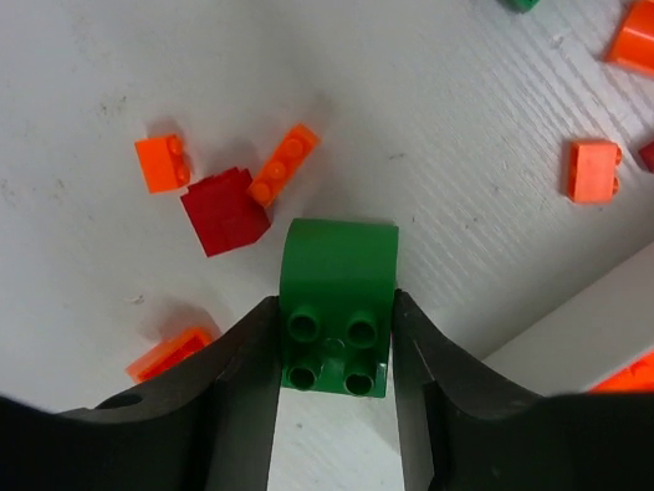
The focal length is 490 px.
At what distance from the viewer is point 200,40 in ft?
0.450

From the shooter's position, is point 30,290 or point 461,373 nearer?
point 461,373

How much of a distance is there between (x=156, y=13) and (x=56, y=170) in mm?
60

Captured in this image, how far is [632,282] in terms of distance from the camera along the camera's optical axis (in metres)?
0.127

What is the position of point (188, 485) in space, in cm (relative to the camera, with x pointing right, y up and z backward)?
(-1.8, -3.1, -6.5)

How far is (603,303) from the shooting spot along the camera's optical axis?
130mm

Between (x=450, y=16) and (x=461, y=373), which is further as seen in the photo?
(x=450, y=16)

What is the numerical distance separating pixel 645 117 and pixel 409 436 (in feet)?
0.335

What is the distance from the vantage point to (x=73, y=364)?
0.185 metres

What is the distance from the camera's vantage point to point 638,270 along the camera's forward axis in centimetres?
12.9

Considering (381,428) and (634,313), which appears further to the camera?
(381,428)

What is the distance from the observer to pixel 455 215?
0.464 ft

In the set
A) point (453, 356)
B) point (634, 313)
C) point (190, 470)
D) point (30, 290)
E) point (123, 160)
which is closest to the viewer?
point (190, 470)

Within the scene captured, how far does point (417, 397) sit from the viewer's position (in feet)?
0.269

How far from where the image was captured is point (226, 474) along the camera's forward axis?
3.19 inches

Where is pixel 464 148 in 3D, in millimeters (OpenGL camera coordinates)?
(38, 27, -134)

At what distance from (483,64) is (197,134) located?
0.083 m

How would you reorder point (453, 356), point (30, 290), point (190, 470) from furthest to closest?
point (30, 290) → point (453, 356) → point (190, 470)

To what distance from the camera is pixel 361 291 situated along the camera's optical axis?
0.130 metres

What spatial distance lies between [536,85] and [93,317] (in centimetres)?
16.0

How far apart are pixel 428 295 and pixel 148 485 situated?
10.8 centimetres

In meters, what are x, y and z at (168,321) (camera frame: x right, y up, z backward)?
(-0.054, -0.026, -0.171)

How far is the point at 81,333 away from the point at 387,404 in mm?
111
